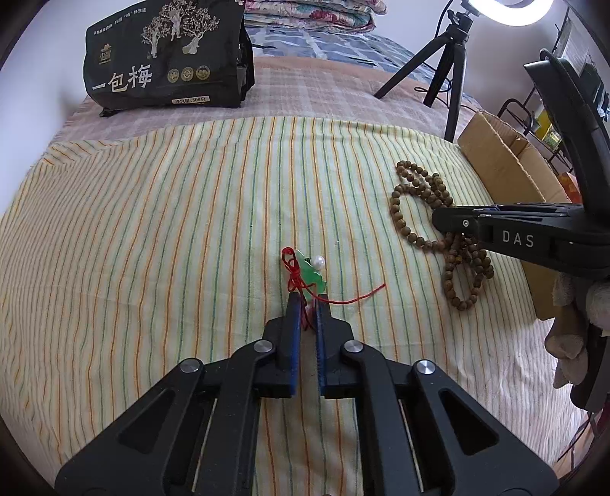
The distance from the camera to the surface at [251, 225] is 14 centimetres.
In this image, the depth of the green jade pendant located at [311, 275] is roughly 13 centimetres.
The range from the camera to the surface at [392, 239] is 16 centimetres.
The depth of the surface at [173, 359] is 10 centimetres.
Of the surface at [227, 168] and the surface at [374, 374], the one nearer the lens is the surface at [374, 374].
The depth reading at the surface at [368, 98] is 28 centimetres.
